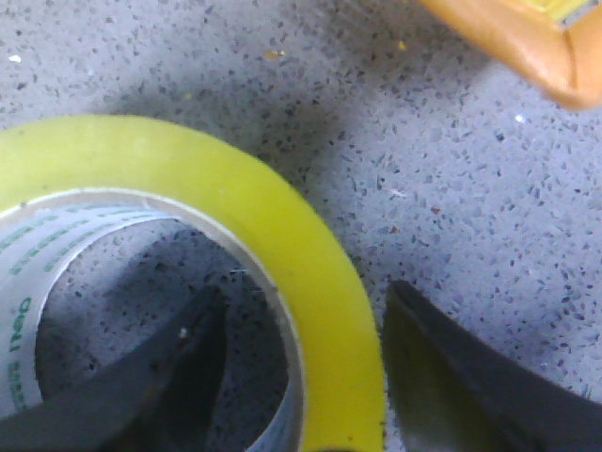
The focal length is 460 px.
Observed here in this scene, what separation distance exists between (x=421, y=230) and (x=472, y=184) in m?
0.021

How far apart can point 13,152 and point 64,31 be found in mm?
70

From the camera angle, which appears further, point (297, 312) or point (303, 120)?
point (303, 120)

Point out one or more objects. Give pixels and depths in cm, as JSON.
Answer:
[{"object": "tape", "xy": [245, 198], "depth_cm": 8.7}]

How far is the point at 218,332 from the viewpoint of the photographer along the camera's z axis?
102 millimetres

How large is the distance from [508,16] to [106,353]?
12.7cm

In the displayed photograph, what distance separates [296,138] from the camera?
0.453 ft

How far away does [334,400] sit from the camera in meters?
0.085

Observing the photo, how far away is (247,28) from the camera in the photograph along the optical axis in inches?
5.53

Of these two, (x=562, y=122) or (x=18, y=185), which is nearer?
(x=18, y=185)

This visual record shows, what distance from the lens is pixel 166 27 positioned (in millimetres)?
140

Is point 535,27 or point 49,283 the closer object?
point 535,27

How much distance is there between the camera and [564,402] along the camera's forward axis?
0.202 ft

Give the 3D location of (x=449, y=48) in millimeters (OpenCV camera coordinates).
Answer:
(45, -48, 141)

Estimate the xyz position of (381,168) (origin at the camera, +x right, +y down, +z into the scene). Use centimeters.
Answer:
(2.4, -1.2, 13.8)

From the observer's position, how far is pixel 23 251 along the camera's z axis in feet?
0.353

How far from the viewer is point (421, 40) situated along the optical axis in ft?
0.462

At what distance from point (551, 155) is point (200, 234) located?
0.349 feet
